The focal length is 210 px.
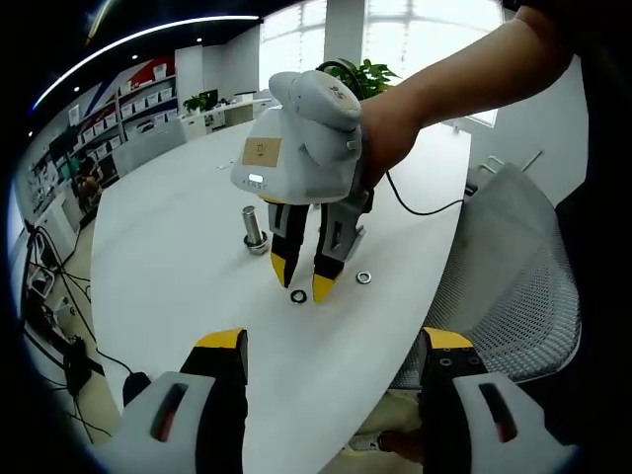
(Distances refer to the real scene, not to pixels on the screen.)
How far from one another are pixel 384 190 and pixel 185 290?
415mm

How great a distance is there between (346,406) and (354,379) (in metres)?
0.029

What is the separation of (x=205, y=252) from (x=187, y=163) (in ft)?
1.652

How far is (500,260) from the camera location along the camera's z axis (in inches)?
8.60

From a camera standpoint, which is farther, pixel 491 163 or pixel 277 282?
pixel 491 163

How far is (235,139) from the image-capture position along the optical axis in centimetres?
72.6

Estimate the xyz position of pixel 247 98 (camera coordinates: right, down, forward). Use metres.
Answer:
(-1.200, -2.176, 2.450)

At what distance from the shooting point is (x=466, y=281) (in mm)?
245

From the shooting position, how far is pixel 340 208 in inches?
6.39

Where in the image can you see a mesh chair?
(513,277)

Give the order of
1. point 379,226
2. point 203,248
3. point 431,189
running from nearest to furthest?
point 203,248 < point 379,226 < point 431,189

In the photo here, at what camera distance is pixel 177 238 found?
0.979 feet

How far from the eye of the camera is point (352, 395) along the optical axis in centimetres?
15.5

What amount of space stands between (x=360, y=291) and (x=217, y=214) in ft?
0.941

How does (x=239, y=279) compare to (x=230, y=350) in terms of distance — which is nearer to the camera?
(x=230, y=350)

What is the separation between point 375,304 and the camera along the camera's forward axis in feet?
0.759

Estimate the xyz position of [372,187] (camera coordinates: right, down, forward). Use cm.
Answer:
(3.8, -4.5, 16.5)

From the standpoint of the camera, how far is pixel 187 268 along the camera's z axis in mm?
254
